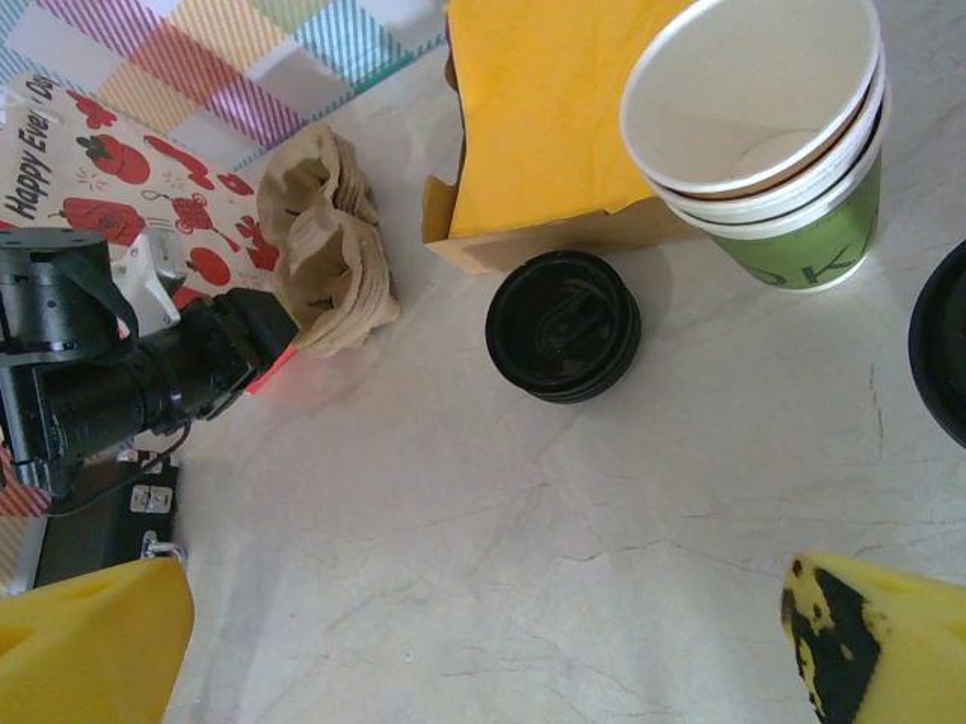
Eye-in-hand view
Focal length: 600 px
The horizontal direction the yellow-topped box at (551,107) must move in the image to reach the takeout coffee at (755,136) is right.
The vertical direction in the image that takes the gripper away from the takeout coffee at (755,136) is down.
Gripper direction (vertical, image) to get away from the yellow-topped box at (551,107): down.
